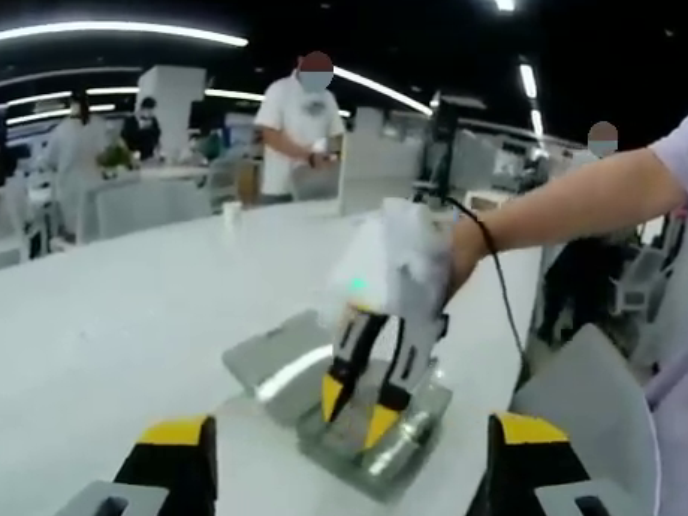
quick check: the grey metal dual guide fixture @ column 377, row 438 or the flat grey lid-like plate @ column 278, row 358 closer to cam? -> grey metal dual guide fixture
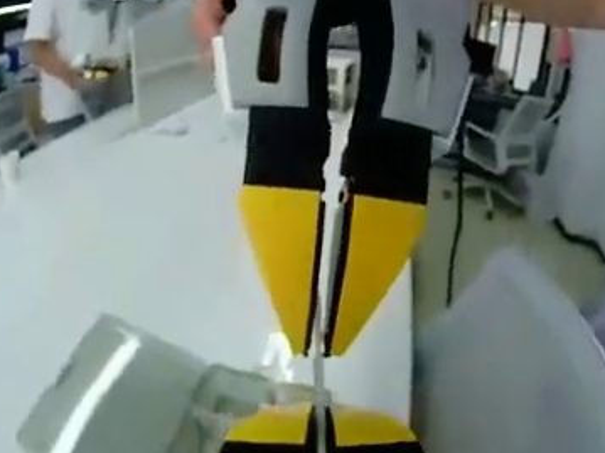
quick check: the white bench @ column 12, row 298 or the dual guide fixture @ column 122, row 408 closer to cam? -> dual guide fixture
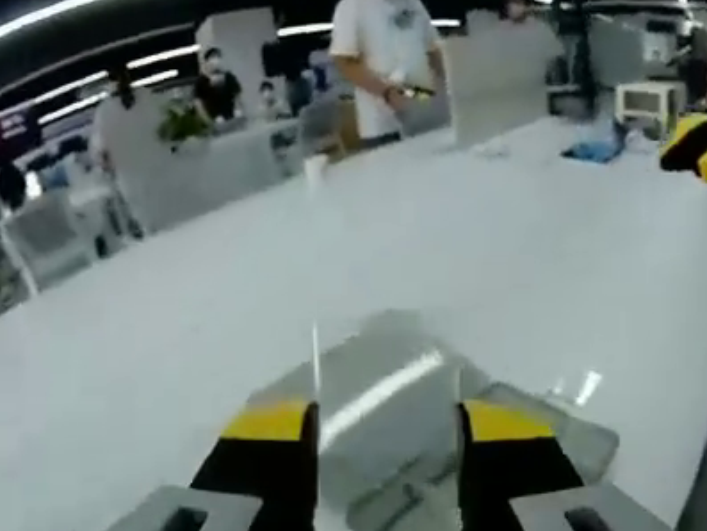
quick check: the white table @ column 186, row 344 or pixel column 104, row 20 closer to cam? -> white table @ column 186, row 344
